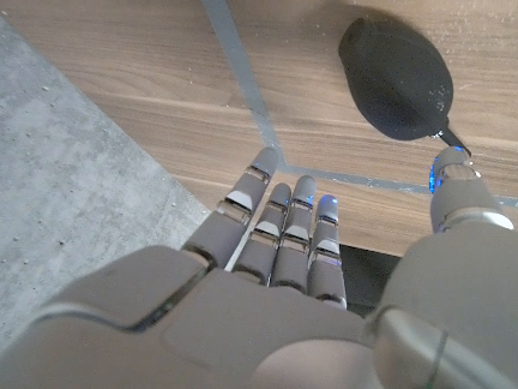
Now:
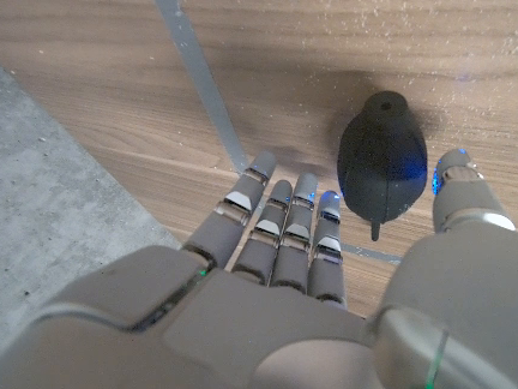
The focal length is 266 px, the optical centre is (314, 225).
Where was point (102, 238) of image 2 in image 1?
[118, 189]
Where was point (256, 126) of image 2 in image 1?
[270, 55]
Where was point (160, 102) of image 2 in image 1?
[168, 36]
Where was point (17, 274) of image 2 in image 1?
[49, 225]
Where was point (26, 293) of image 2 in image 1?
[61, 243]
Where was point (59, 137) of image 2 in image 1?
[61, 85]
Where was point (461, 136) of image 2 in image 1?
[478, 47]
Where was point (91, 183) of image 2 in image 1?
[99, 133]
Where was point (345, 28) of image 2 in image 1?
out of view
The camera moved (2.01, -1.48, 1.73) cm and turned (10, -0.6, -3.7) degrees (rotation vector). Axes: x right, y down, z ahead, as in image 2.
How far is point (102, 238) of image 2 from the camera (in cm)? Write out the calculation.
Same point in image 1: (118, 189)
Lens distortion: small
Corrected for the turn = (118, 189) rotated by (-10, 0.6, 3.7) degrees = (126, 223)
Disparity in x = 126 - 102 = 24 px
Pixels from centre = 126 - 314 = -188 px
Depth = (focal length * move right - pixels from centre * move ahead) / disparity = (266 * 2.01 - (-188) * 1.73) / 24 = (534.66 - (-325.24)) / 24 = 859.9 / 24 = 35.8 cm
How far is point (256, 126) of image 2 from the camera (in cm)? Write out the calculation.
Same point in image 1: (270, 55)
Lens distortion: small, but non-square pixels can throw off triangulation
Estimated depth: about 20.0 cm
